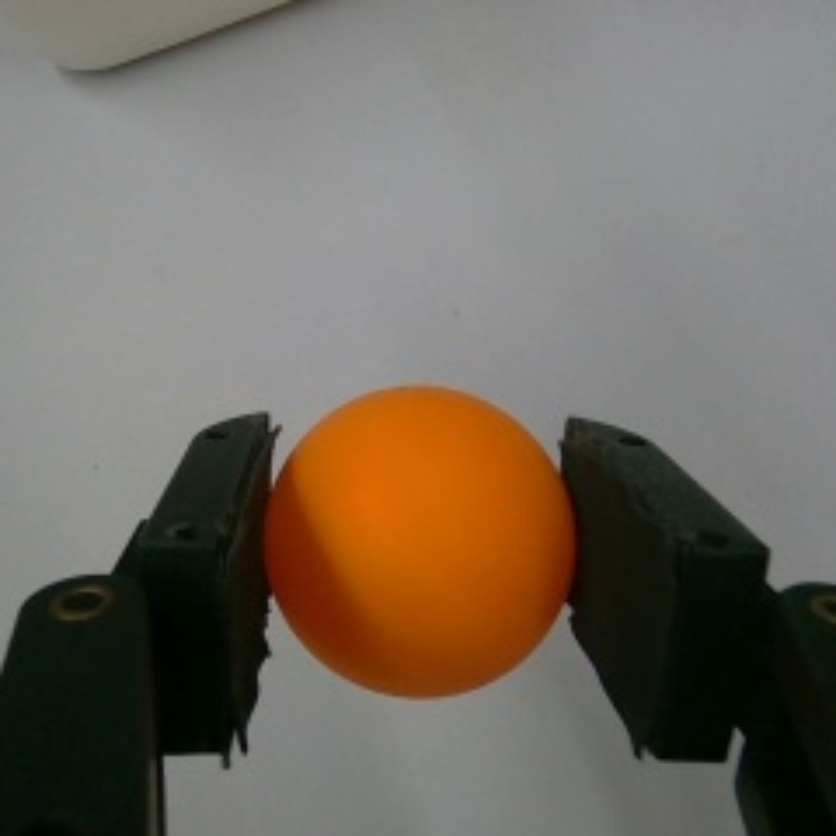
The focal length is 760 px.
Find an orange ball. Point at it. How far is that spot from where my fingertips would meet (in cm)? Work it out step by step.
Where the fingertips would meet: pixel (400, 461), depth ≈ 11.2 cm
Orange ball: pixel (419, 538), depth ≈ 8.2 cm
Ahead = object depth − fingertip depth = 8.2 − 11.2 = -3.0 cm
Right of the fingertips ≈ 0.0 cm
Down from the fingertips ≈ 0.6 cm
Distance = √(ahead² + right² + down²) = √((-3.0)² + 0.0² + 0.6²) = 3.1 cm
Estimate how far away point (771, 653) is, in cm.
6.7
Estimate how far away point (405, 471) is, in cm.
8.5
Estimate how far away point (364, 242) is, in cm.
26.2
